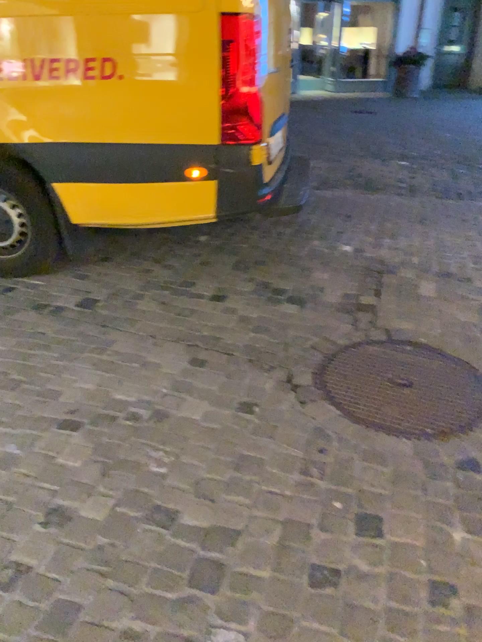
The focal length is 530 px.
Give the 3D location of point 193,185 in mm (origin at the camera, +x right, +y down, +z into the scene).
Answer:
(-244, -672, 2785)

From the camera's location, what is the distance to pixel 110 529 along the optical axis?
1560mm

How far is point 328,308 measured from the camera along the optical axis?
2867 millimetres

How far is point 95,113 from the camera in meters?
2.67

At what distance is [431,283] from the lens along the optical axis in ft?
10.3

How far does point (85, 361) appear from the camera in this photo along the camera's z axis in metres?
2.42

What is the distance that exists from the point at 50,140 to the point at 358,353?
1.90 meters

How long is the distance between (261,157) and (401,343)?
115 cm

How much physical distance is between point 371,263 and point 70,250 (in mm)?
1895

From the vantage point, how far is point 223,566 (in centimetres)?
145

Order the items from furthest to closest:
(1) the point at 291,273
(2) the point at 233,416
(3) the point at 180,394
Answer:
(1) the point at 291,273
(3) the point at 180,394
(2) the point at 233,416

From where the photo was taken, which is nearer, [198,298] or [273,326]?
[273,326]

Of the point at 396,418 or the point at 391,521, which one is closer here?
the point at 391,521

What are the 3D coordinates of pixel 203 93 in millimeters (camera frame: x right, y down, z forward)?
(-176, -1062, 2557)

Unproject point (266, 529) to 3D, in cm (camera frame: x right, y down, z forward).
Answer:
(8, 64, 157)

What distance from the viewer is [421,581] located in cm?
141

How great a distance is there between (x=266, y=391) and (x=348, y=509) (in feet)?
2.23

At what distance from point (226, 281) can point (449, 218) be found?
7.12 feet

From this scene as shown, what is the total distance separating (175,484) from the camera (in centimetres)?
173

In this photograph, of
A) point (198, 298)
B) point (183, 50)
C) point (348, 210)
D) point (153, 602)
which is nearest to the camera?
point (153, 602)

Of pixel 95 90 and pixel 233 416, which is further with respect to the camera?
pixel 95 90

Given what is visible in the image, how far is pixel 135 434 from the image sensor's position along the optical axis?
196cm

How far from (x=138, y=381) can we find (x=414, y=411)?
45.0 inches
